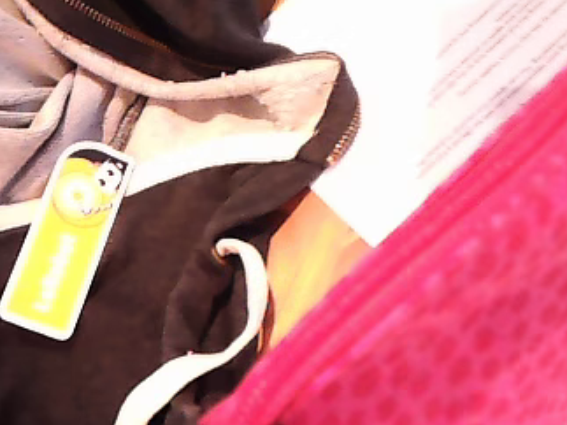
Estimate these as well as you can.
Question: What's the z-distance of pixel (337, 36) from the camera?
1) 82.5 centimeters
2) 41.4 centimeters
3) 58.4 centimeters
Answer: 2

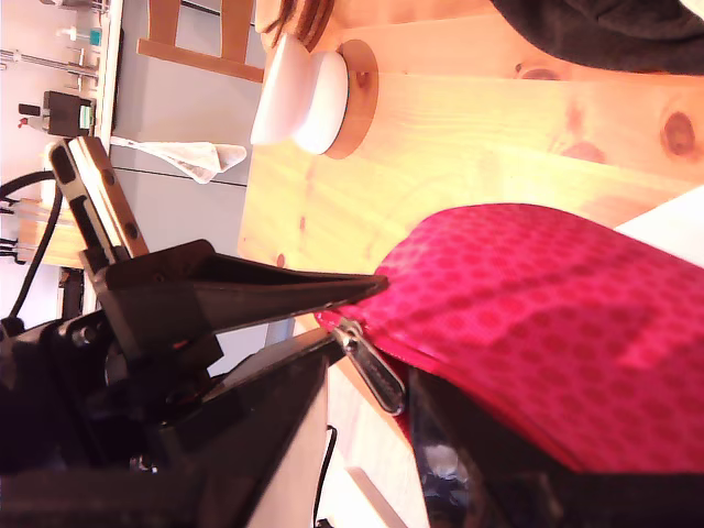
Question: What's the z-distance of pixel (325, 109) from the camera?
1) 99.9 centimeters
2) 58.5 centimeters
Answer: 2

